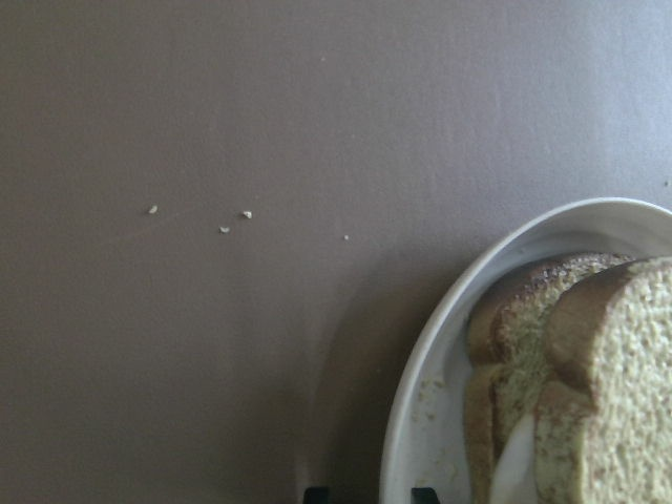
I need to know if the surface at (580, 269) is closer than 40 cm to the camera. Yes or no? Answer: yes
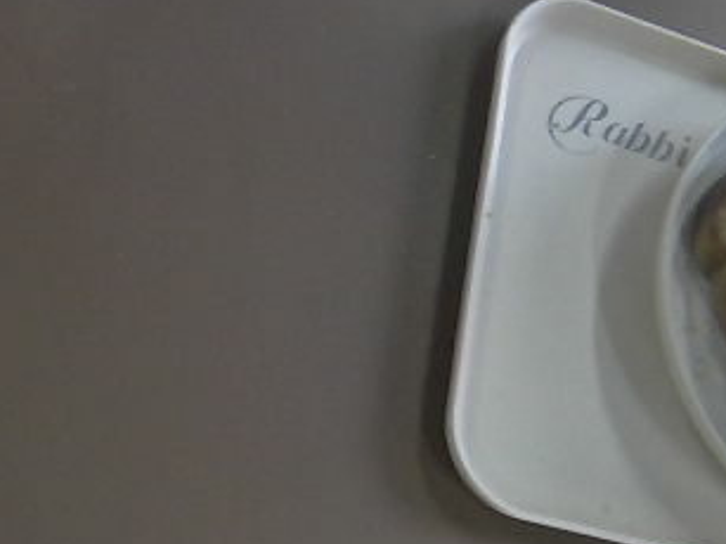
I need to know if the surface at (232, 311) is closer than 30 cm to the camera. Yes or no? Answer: no
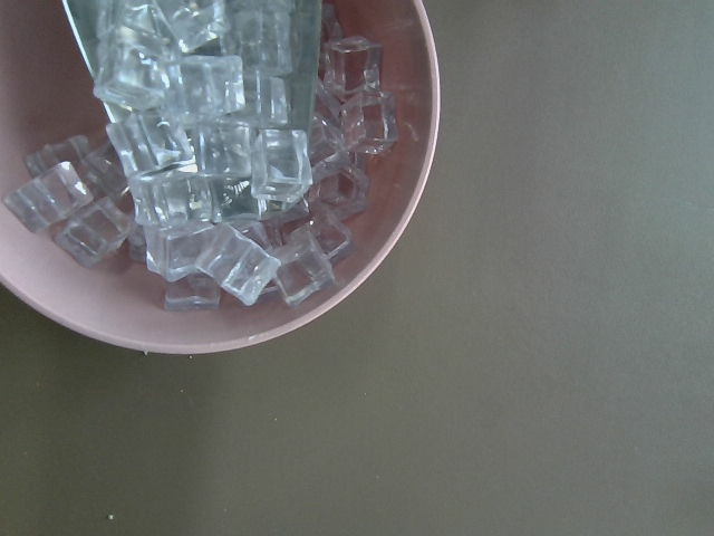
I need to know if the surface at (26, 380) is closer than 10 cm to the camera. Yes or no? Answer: no
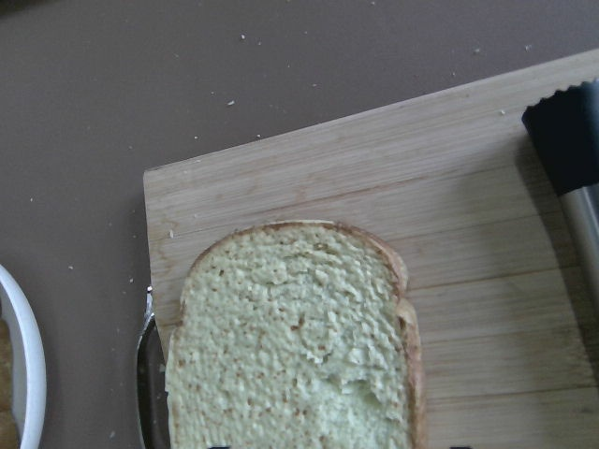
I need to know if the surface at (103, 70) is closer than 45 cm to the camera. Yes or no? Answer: yes
